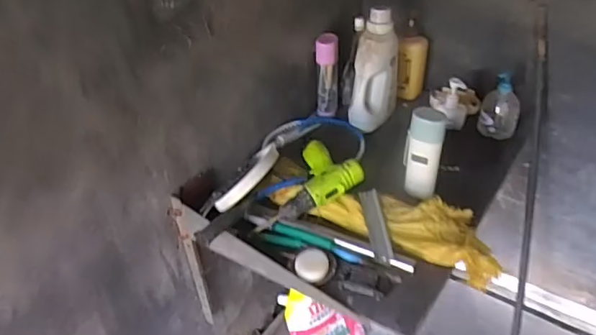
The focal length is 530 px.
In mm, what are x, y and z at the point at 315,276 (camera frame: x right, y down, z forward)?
(31, 190, 923)

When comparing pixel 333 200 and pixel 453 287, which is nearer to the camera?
pixel 333 200

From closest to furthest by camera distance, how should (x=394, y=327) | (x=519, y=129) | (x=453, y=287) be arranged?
(x=394, y=327), (x=519, y=129), (x=453, y=287)

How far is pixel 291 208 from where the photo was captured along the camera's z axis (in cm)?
101.1

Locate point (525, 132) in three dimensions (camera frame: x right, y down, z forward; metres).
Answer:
(0.525, -0.081, 1.227)

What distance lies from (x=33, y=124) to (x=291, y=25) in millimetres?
596

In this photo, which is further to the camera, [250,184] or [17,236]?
[250,184]

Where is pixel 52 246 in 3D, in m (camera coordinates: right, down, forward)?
(-0.379, 0.123, 0.821)

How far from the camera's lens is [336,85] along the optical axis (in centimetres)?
129.4

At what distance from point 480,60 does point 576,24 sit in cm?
21.9

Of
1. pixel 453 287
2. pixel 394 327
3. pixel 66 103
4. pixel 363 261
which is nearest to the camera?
pixel 66 103

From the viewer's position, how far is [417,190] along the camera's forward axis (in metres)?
1.064

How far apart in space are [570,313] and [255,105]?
43.09 inches

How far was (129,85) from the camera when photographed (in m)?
0.849

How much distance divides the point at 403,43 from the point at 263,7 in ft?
1.340

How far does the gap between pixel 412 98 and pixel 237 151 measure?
20.02 inches

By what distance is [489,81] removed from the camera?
1.280 m

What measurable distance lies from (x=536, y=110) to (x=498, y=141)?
4.28 inches

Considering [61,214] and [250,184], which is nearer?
[61,214]

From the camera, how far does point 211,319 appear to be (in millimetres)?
1251

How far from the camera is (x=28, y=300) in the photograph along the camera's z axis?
81.1 centimetres

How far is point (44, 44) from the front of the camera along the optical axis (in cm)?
71.1

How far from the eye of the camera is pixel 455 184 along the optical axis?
1286mm
